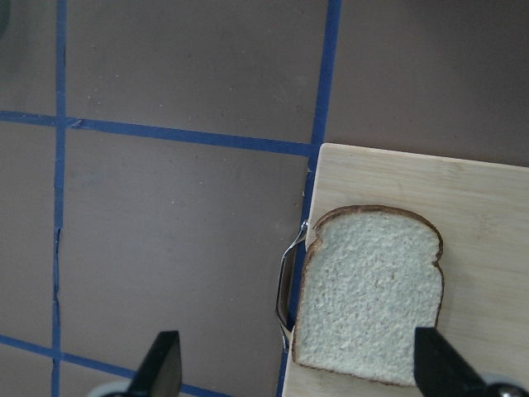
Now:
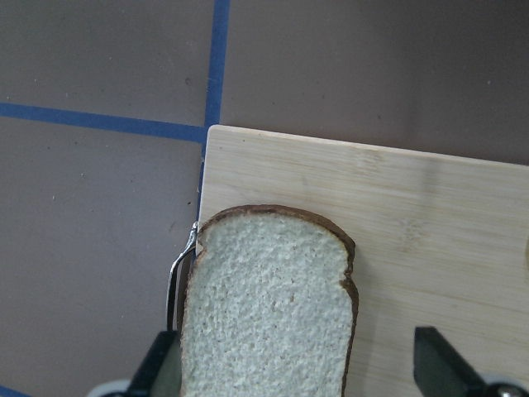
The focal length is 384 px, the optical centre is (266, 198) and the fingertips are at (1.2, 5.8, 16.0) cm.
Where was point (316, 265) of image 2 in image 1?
[413, 251]
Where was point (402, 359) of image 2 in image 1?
[474, 321]
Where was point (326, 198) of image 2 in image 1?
[417, 199]
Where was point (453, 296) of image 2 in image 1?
[516, 271]
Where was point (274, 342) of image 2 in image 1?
[376, 312]
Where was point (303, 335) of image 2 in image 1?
[400, 304]
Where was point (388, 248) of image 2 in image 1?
[466, 236]
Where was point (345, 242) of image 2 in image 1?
[437, 232]
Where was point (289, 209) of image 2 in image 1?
[391, 208]
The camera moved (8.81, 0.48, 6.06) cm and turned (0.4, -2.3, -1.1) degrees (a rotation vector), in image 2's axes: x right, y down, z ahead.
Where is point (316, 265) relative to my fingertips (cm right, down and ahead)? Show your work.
In image 1: (413, 251)
Lens distortion: small
Without the rotation = (413, 251) rotated by (-0.4, 2.3, 1.1) degrees = (430, 258)
Parallax in x = 430 - 316 = 114 px
Pixels from centre = 430 - 266 = 164 px
Depth = (focal length * move right - pixels from centre * move ahead) / parallax = (384 * 8.81 - 164 * 6.06) / 114 = (3383.04 - 993.84) / 114 = 2389.2 / 114 = 21.0 cm
Right of the camera = (x - centre x) * depth / focal length = (316 - 266) * 21.0 / 384 = 2.7 cm
Down from the camera = (y - centre y) * depth / focal length = (265 - 198) * 21.0 / 384 = 3.7 cm
Offset = (right, down, depth) - fingertips = (2.7, 3.7, 21.0) - (1.2, 5.8, 16.0) = (1.5, -2.1, 5.0) cm
Would the fingertips close on that exact spot? no
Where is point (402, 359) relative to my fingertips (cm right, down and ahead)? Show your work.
In image 1: (474, 321)
Lens distortion: small
Without the rotation = (474, 321) rotated by (-0.4, 2.3, 1.1) degrees = (492, 331)
Parallax in x = 492 - 402 = 90 px
Pixels from centre = 492 - 266 = 226 px
Depth = (focal length * move right - pixels from centre * move ahead) / parallax = (384 * 8.81 - 226 * 6.06) / 90 = (3383.04 - 1369.56) / 90 = 2013.48 / 90 = 22.4 cm
Right of the camera = (x - centre x) * depth / focal length = (402 - 266) * 22.4 / 384 = 7.9 cm
Down from the camera = (y - centre y) * depth / focal length = (359 - 198) * 22.4 / 384 = 9.4 cm
Offset = (right, down, depth) - fingertips = (7.9, 9.4, 22.4) - (1.2, 5.8, 16.0) = (6.7, 3.6, 6.4) cm
Would the fingertips close on that exact spot? no
